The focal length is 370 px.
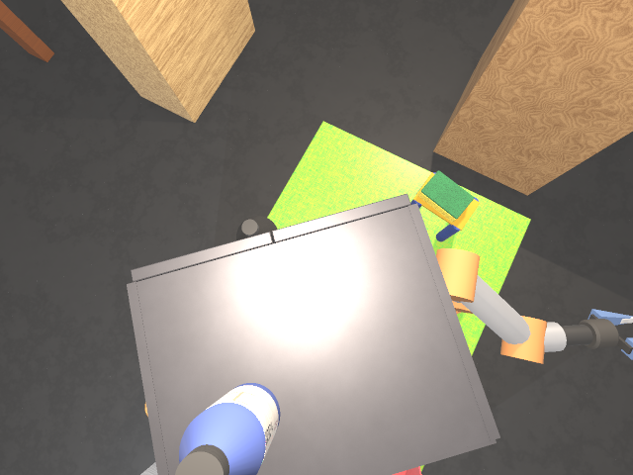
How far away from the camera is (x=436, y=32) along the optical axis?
6.470ft

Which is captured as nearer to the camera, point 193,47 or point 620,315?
point 620,315

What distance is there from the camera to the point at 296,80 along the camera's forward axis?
6.338ft

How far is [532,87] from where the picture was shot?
1.195 metres

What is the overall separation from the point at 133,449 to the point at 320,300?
5.401ft

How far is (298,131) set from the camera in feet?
6.134

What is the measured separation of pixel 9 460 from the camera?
1.576 m

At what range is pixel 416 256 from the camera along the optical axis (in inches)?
15.71

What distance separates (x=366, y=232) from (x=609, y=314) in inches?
28.60

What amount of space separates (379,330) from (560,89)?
1.174m

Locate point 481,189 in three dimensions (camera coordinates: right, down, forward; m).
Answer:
(0.793, -0.231, 1.779)

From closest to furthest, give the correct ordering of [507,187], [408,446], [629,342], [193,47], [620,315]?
[408,446] < [629,342] < [620,315] < [193,47] < [507,187]

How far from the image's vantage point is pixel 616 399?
1565 millimetres

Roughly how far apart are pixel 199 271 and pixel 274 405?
15.9cm

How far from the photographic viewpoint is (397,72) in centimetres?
192.6

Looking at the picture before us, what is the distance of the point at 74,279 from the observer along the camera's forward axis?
1.737 meters

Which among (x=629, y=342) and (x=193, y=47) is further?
(x=193, y=47)

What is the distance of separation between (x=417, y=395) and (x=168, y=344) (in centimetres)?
26.0

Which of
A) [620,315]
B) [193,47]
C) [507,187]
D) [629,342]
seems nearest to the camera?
[629,342]

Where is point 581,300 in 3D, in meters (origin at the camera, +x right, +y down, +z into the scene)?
(1.186, 0.281, 1.656)

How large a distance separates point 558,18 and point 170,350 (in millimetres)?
1190

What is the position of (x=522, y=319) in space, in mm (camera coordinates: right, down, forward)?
(404, 160, 723)

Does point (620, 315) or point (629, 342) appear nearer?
point (629, 342)
